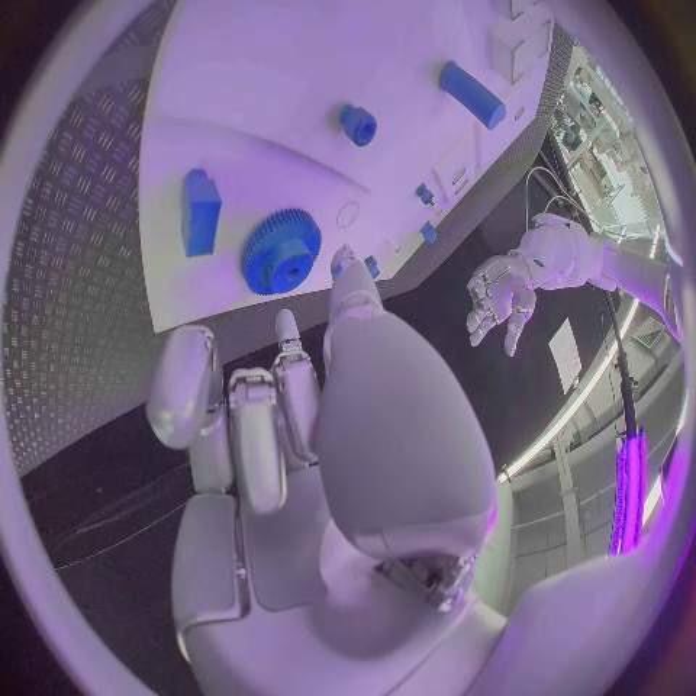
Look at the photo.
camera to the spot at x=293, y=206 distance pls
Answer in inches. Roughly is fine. 4
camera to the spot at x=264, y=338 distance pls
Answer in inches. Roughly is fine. 9
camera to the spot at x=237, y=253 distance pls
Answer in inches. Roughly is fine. 4
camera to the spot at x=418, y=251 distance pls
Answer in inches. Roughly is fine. 14
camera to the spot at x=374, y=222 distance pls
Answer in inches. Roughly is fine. 7
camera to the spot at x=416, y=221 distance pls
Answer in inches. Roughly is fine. 9
